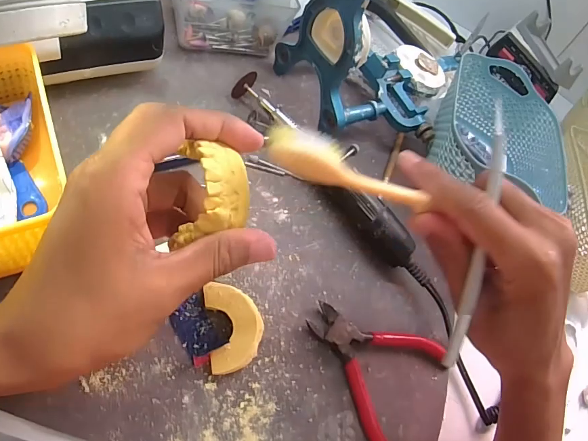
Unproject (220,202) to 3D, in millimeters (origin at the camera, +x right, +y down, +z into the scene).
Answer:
(-30, -8, 172)

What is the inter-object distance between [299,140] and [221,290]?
10.5cm

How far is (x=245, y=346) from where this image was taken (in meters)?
0.222

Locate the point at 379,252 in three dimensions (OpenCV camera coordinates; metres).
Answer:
(0.062, 0.022, 0.298)

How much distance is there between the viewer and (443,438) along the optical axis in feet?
0.891

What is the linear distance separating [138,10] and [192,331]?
21.1 centimetres

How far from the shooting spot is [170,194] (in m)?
0.198

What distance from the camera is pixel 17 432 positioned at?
164mm

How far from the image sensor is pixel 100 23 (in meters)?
0.230

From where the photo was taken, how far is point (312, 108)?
0.348 meters

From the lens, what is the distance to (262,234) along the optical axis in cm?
18.0

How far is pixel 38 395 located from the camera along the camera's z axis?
179mm

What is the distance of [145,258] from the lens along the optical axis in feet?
0.520

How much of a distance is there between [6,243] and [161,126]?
9.3 centimetres

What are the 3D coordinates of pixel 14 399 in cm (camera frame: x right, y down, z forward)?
(-14.3, 9.9, 17.2)
